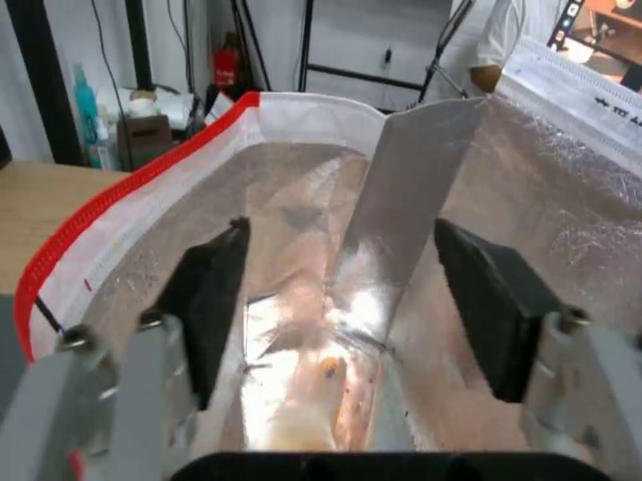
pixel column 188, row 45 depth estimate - 5.4ft
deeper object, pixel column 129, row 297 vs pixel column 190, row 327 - pixel column 129, row 297
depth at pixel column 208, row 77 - 7.4ft
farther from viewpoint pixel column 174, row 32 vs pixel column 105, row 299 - pixel column 174, row 32
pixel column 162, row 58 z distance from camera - 4.8ft
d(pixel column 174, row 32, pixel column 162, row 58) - 0.5ft
